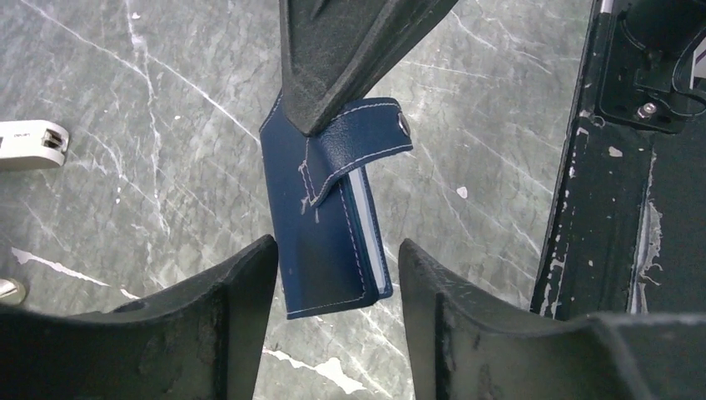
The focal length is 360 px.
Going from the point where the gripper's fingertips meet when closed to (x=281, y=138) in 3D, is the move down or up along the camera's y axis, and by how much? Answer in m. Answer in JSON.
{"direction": "up", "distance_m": 0.045}

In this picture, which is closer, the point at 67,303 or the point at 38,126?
the point at 67,303

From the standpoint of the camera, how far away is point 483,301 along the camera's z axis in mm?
85

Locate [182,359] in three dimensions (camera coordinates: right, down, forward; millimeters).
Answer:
(-29, 27, 60)

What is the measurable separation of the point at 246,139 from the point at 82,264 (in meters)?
0.18

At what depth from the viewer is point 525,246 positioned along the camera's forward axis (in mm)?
289

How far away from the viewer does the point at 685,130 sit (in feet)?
0.99

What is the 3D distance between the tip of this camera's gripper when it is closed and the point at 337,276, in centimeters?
2.2

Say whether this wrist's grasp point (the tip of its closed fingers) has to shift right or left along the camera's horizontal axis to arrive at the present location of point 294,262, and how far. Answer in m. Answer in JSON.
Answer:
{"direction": "left", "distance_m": 0.018}

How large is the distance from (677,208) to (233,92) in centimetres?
39.7

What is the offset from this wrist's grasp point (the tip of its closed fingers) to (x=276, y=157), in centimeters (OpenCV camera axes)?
(-2.7, -3.7, 1.0)

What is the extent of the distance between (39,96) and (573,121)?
1.695 ft

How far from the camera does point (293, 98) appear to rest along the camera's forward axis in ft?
0.38

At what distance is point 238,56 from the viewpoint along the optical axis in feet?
1.18

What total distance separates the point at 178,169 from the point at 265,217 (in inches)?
3.81

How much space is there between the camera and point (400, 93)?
33.5cm

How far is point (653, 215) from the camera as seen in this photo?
285 mm

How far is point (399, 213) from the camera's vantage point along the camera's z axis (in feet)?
0.99

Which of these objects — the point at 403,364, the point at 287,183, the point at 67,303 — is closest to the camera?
the point at 287,183

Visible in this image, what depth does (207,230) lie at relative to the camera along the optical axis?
30.8 centimetres

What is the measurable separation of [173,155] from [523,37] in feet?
1.15

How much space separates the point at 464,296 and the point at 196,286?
68 mm

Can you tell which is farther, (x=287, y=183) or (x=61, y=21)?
(x=61, y=21)

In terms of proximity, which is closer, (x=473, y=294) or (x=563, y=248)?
(x=473, y=294)

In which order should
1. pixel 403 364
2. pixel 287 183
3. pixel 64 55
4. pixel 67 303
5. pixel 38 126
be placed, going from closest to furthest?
pixel 287 183 < pixel 403 364 < pixel 67 303 < pixel 38 126 < pixel 64 55

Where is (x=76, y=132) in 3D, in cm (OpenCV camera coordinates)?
(-26.8, -6.7, 34.5)

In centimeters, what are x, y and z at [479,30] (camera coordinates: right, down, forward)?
(12.6, -16.9, 35.1)
